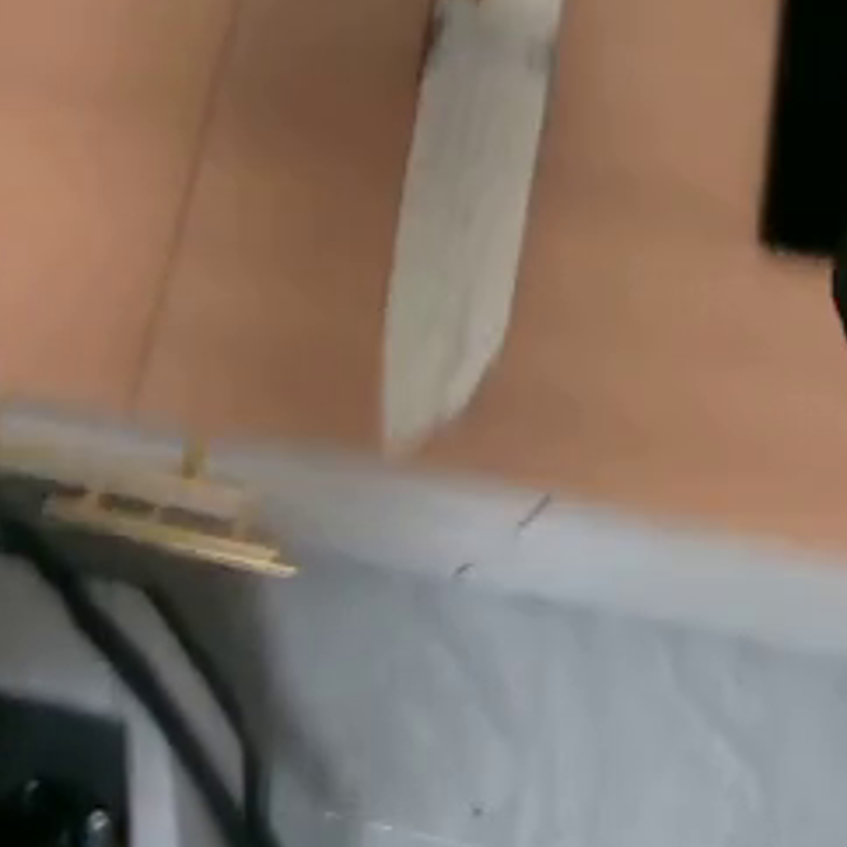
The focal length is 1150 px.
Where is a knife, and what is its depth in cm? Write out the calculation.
Location: (481, 127)
Opposite edges: (422, 87), (546, 109)
Apparent size = sqrt((546 - 422)^2 + (109 - 87)^2) = 126 px
Physical size ≈ 4.4 cm
Distance = focal length * physical size / apparent size = 1150 * 4.4 / 126 = 40.2 cm
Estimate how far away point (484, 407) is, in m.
0.371
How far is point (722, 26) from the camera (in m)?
0.414
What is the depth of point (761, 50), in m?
0.411
